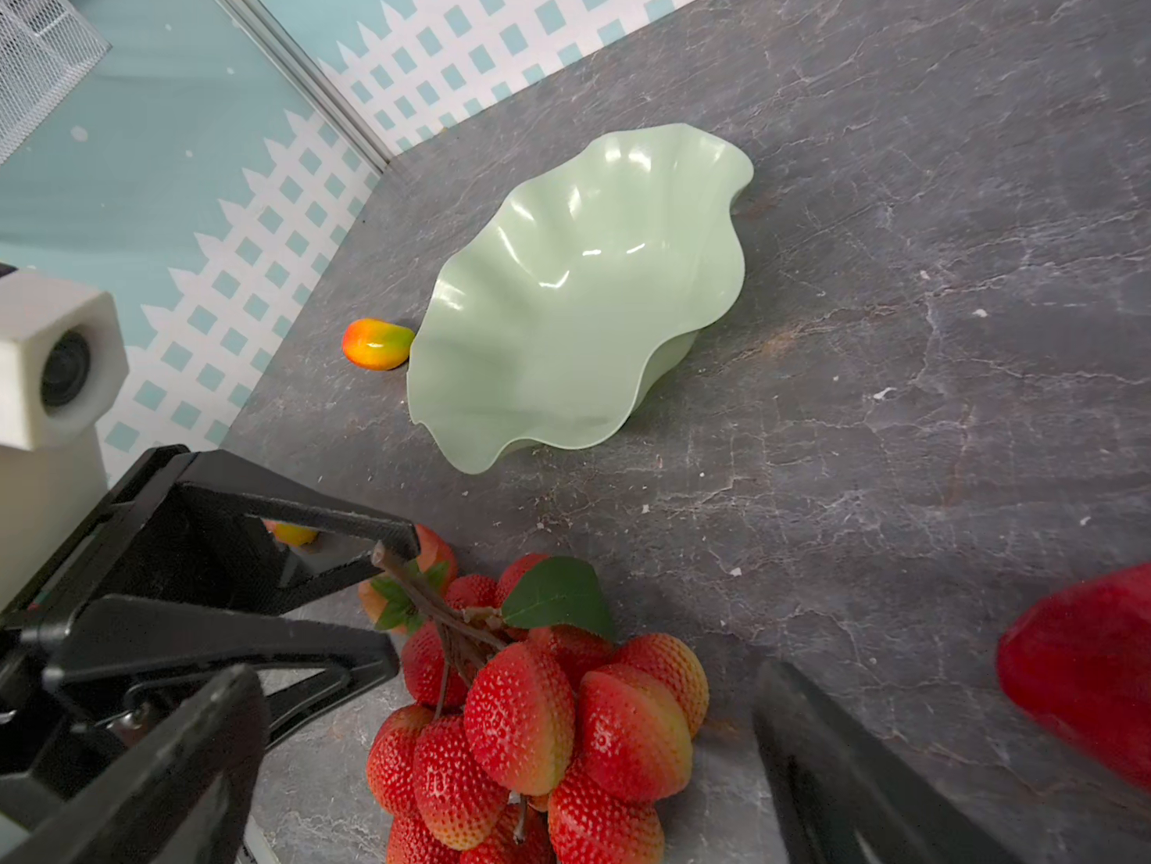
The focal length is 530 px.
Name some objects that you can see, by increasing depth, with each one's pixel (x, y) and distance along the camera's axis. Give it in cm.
light green bowl: [598, 274], 37.2 cm
small orange yellow fruit: [371, 344], 47.6 cm

